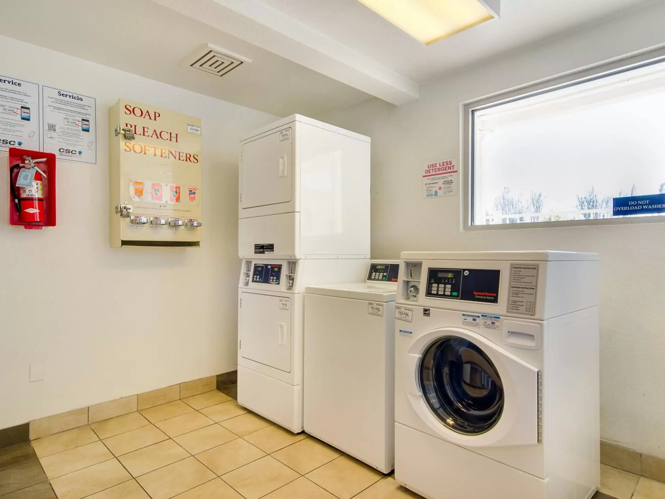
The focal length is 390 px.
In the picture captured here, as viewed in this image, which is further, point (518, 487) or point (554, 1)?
point (554, 1)

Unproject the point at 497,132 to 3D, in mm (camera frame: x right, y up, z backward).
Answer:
(1096, 774, -2554)

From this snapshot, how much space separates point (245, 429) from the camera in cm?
252

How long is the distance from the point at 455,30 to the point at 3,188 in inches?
105

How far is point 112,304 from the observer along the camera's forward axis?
107 inches

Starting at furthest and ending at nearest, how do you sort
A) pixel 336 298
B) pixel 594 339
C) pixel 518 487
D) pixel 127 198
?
pixel 127 198 → pixel 336 298 → pixel 594 339 → pixel 518 487

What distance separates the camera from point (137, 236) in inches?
104

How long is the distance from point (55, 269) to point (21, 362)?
0.57 m

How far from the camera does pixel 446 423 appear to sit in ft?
5.41

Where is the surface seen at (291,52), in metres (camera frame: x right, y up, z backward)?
(-0.23, 1.12, -2.22)

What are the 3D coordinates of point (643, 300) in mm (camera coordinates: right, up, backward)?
(1552, -256, -1894)

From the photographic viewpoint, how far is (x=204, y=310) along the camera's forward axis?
3195 mm

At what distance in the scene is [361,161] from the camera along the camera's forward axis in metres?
2.92

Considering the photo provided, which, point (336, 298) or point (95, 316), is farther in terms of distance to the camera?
point (95, 316)

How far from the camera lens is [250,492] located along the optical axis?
1.84 metres

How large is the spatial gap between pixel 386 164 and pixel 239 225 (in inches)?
48.9

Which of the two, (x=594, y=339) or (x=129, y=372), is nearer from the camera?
(x=594, y=339)

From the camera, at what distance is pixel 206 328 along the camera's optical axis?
3205 mm

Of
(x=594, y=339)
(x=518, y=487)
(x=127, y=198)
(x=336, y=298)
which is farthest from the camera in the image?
(x=127, y=198)

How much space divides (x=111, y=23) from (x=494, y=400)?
2.70m

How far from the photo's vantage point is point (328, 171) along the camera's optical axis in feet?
8.68

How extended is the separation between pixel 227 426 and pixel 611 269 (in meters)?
2.45

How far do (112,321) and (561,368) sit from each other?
2.70m
